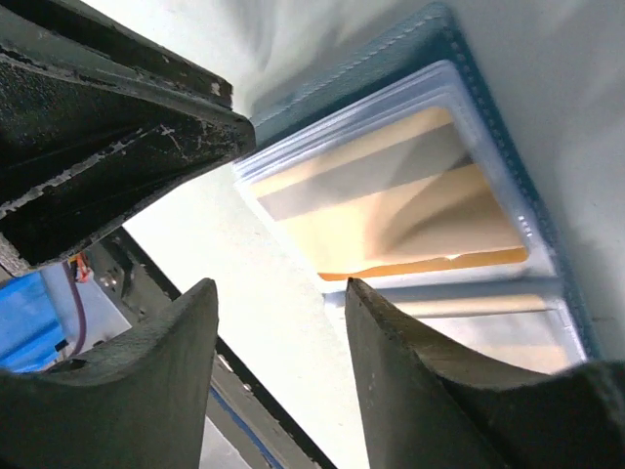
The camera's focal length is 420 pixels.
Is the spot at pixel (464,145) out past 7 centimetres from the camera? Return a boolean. True
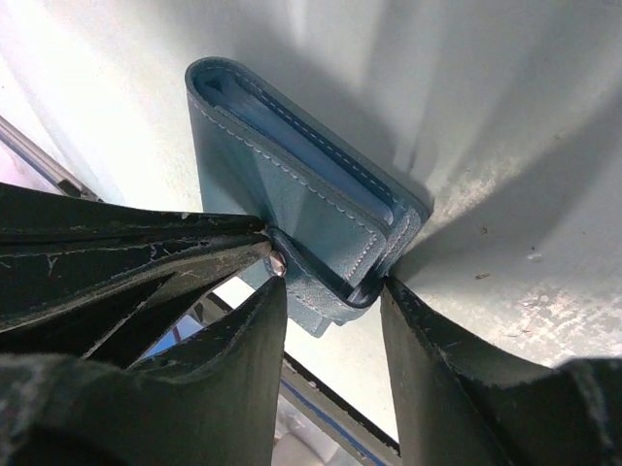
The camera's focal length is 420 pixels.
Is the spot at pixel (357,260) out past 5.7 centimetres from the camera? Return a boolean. True
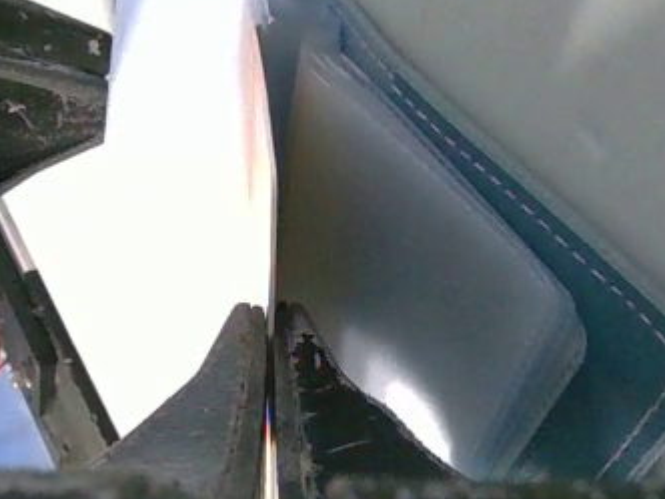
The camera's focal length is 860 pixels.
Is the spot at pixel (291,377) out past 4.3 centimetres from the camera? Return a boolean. True
